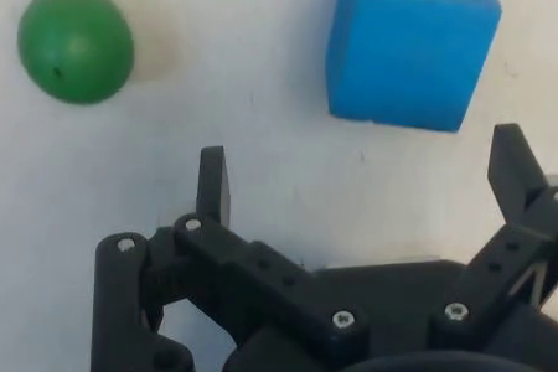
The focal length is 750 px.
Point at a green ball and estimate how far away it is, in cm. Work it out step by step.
Location: (76, 44)
Edges: (17, 45), (134, 45)
Apparent span = 134 - 17 = 117 px
True span ~ 4.3 cm
Depth = focal length * true span / apparent span = 750 * 4.3 / 117 = 27.6 cm
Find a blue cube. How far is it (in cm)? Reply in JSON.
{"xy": [409, 36], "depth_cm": 25.6}
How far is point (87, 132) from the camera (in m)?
0.344
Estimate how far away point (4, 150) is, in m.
0.351
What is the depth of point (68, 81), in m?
0.282
